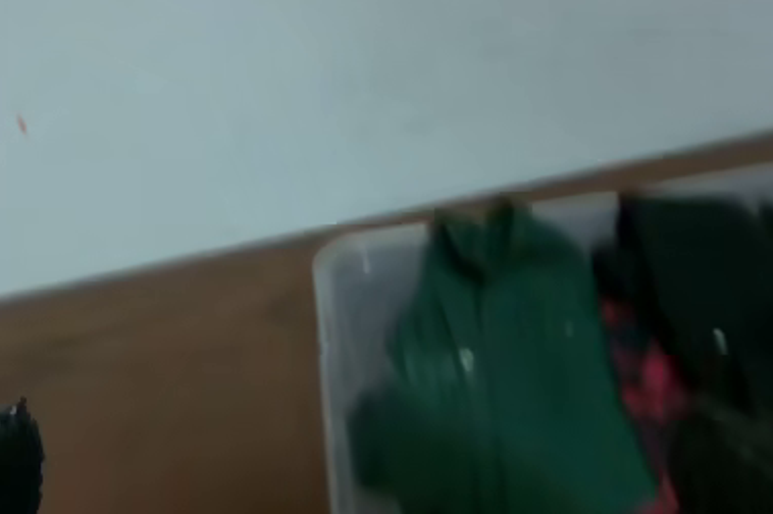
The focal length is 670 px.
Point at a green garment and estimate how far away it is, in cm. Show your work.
Pixel: (492, 437)
Edges: (351, 425), (607, 348)
Size in pixels = sqrt((607 - 351)^2 + (425 - 348)^2) = 267 px
Actual size ≈ 13.1 cm
Depth = focal length * actual size / size in pixels = 670 * 13.1 / 267 = 32.9 cm
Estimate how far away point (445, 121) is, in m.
0.629
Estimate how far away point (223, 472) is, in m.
0.451
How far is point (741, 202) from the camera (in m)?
0.390
